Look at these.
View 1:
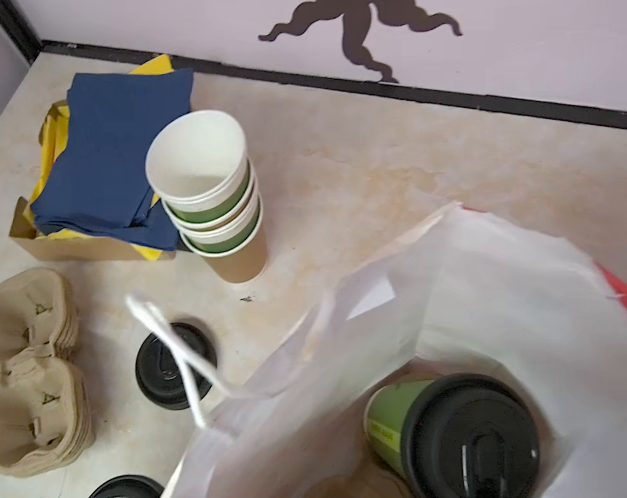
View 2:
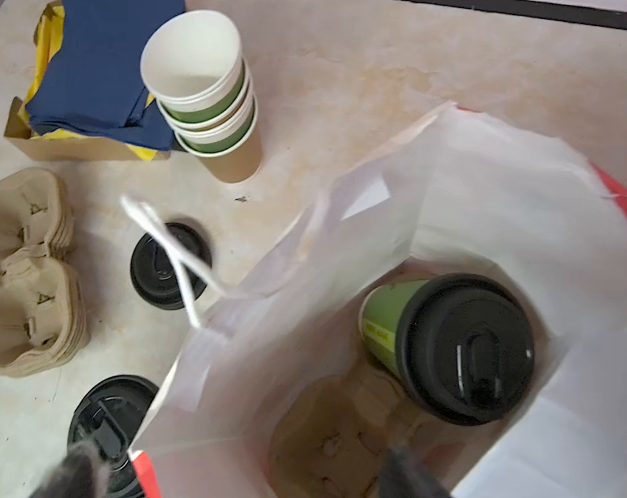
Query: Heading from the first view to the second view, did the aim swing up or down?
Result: down
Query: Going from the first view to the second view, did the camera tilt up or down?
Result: down
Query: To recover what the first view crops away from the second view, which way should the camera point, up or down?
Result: down
